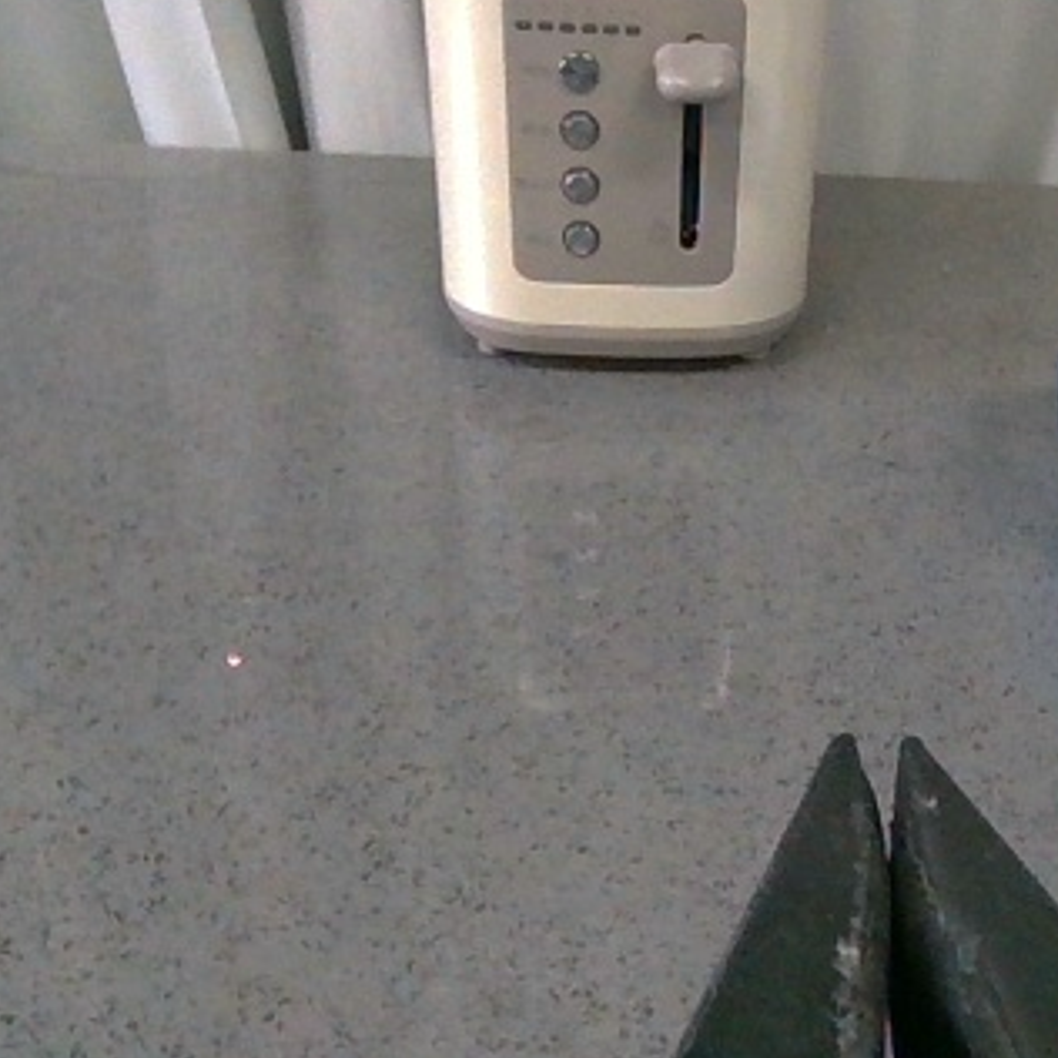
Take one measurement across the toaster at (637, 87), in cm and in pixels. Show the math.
Actual span ~ 14.1 cm
Edge pixels: (433, 87), (818, 87)
Apparent span = 818 - 433 = 385 px
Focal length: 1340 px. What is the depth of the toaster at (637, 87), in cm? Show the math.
Depth = focal length * actual span / apparent span = 1340 * 14.1 / 385 = 49.1 cm
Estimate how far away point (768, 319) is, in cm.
53.6
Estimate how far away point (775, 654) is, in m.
0.405
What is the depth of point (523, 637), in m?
0.407
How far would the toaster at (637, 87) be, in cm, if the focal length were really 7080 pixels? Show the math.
Depth = focal length * actual span / apparent span = 7080 * 14.1 / 385 = 259.3 cm
